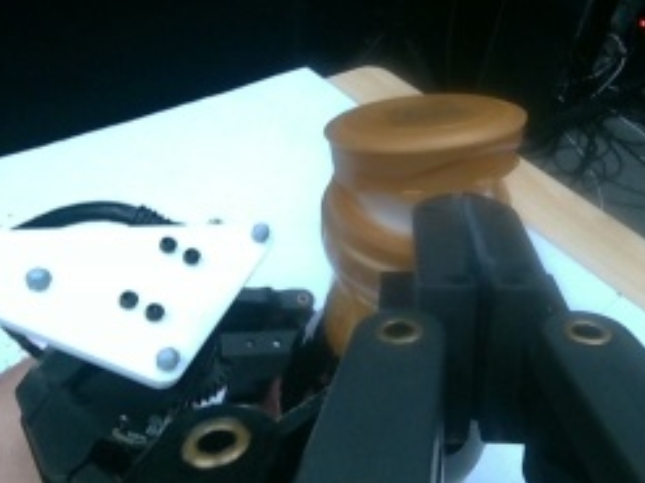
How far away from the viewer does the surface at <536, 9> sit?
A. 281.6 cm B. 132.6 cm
B.
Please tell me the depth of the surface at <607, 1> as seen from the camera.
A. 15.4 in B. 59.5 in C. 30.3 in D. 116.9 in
B.
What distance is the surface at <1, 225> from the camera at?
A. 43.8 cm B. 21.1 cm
A.
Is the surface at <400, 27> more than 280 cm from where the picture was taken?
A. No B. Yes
A.
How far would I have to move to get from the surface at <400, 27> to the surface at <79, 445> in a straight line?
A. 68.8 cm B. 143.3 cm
B.
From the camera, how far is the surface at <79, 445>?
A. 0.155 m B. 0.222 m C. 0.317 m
A.
